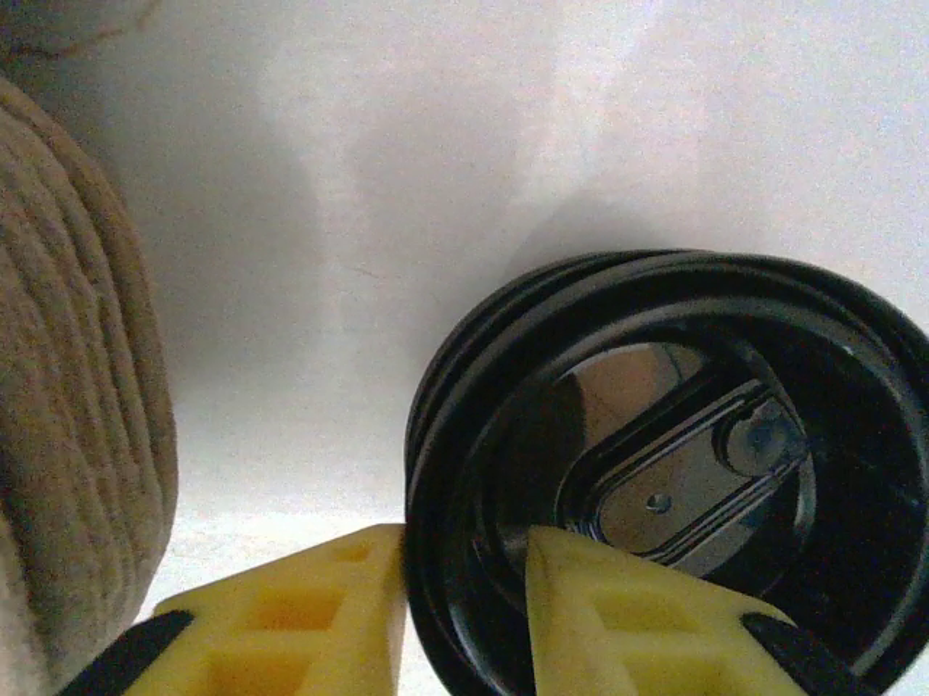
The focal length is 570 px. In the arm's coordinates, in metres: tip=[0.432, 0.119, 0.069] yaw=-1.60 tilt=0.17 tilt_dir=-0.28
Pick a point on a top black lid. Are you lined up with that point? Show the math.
Top black lid: at (668, 493)
Spot straight below the gripper: (470, 551)
Offset right in the image ~ 0.035 m
Offset up in the image ~ 0.005 m
Image right, in the arm's axes = (cos(yaw), sin(yaw)) = (cos(-1.60), sin(-1.60)) = (-0.029, -1.000)
Image up, in the arm's axes = (-sin(yaw), cos(yaw)) = (1.000, -0.029)
Move = offset right * image right + offset up * image up = 0.035 * (-0.029, -1.000) + 0.005 * (1.000, -0.029) = (0.004, -0.035) m
New position = tip + move = (0.432, 0.119) + (0.004, -0.035) = (0.436, 0.084) m
Length of the move = sqrt(0.004**2 + (-0.035)**2) = 0.035 m
Lined up (within 0.02 m)? 0.035 >= 0.02, so no
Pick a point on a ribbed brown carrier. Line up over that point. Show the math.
Ribbed brown carrier: at (73, 363)
Spot straight below the gripper: (470, 551)
Offset right in the image ~ -0.049 m
Offset up in the image ~ 0.038 m
Image right, in the arm's axes = (cos(yaw), sin(yaw)) = (cos(-1.60), sin(-1.60)) = (-0.029, -1.000)
Image up, in the arm's axes = (-sin(yaw), cos(yaw)) = (1.000, -0.029)
Move = offset right * image right + offset up * image up = -0.049 * (-0.029, -1.000) + 0.038 * (1.000, -0.029) = (0.039, 0.048) m
New position = tip + move = (0.432, 0.119) + (0.039, 0.048) = (0.471, 0.167) m
Length of the move = sqrt(0.039**2 + 0.048**2) = 0.062 m
Lined up before moving (within 0.02 m)? 0.062 >= 0.02, so no
